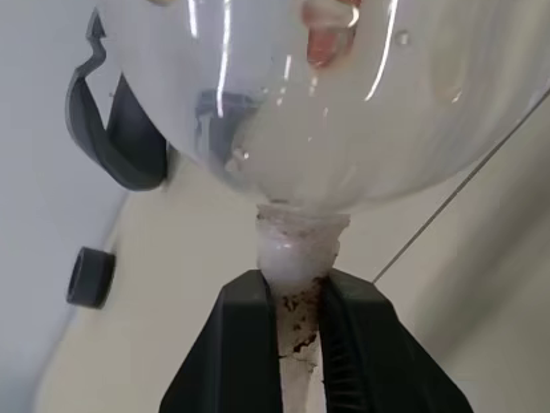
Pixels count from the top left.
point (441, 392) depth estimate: 0.066 metres
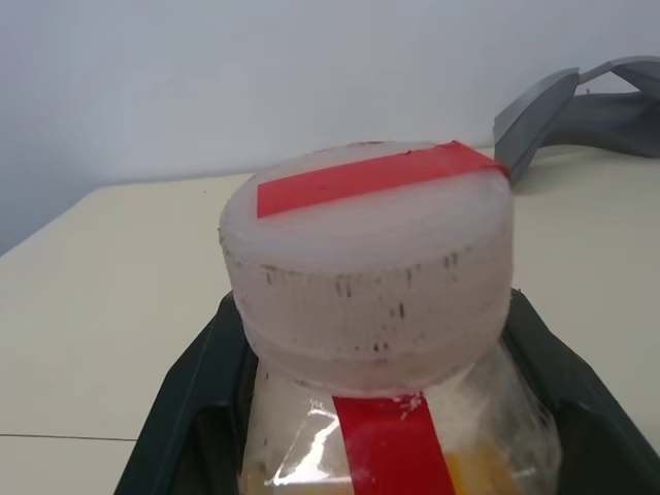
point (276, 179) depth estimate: 0.068 metres
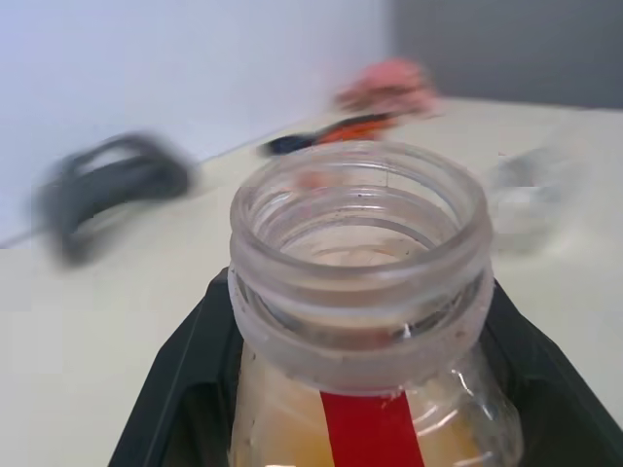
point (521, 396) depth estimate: 0.063 metres
